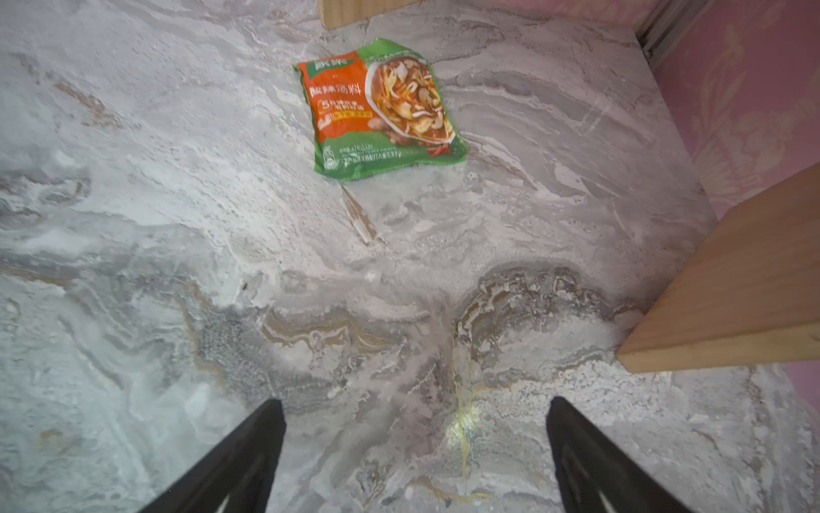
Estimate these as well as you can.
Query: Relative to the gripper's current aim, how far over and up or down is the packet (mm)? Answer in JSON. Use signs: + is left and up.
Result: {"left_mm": 20, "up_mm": 66}
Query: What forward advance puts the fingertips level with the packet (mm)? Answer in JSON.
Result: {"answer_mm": 185}
